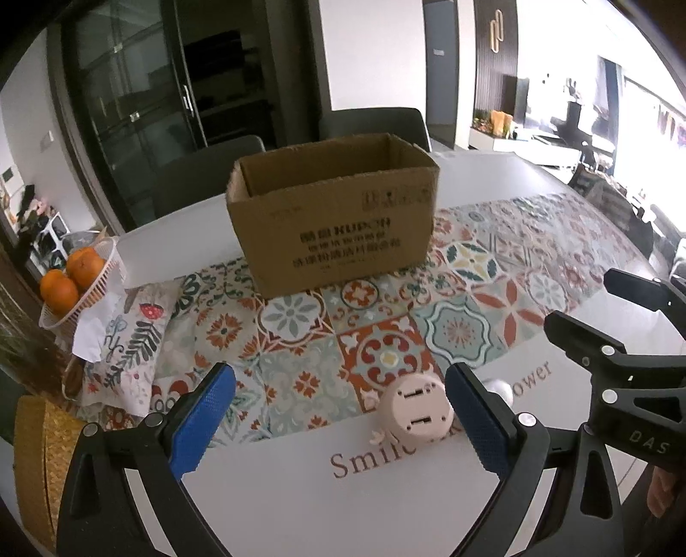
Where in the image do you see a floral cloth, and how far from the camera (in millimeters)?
(124, 342), 244 millimeters

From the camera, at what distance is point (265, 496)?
0.616 ft

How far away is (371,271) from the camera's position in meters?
0.351

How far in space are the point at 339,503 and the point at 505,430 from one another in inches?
7.90

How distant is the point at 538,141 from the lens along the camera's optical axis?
2.002 m

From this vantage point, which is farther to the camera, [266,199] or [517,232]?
[517,232]

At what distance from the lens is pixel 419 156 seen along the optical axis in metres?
0.287

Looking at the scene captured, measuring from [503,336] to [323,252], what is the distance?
0.245 meters

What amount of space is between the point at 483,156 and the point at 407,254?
614 millimetres

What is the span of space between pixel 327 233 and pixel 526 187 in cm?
60.2

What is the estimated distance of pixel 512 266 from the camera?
1.154 ft

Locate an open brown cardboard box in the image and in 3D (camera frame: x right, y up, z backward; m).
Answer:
[335,222], at (-0.005, 0.074, -0.278)

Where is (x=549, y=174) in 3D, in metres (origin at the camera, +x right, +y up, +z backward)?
(0.695, 0.390, -0.604)

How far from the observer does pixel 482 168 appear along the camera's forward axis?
0.600 meters

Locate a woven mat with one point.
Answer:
(34, 462)

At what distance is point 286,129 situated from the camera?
1.406m

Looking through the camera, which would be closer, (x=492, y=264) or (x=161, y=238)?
(x=492, y=264)

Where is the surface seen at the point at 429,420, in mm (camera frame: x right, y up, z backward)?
(77, -111, -199)

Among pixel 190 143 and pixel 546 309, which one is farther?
pixel 190 143

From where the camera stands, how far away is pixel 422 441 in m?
0.191
